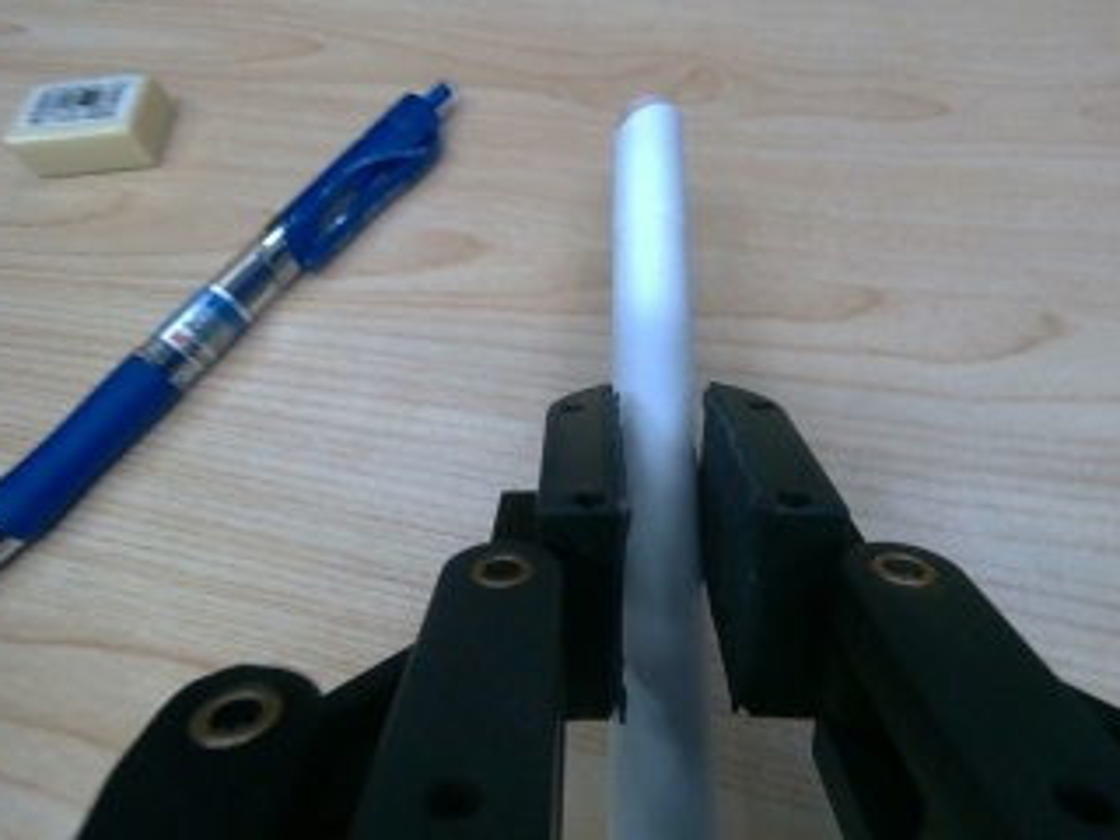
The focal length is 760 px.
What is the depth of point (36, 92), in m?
0.189
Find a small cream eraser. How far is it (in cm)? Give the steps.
Position in the image: (92, 124)
Edge pixels: (85, 82), (93, 169)
Size in the image = sqrt((93 - 85)^2 + (169 - 82)^2) = 87 px
Physical size ≈ 2.2 cm
Depth = focal length * physical size / size in the image = 760 * 2.2 / 87 = 19.2 cm
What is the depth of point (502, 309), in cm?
15.9
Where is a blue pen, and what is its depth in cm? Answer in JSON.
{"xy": [390, 155], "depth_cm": 17.2}
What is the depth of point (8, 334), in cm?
16.9
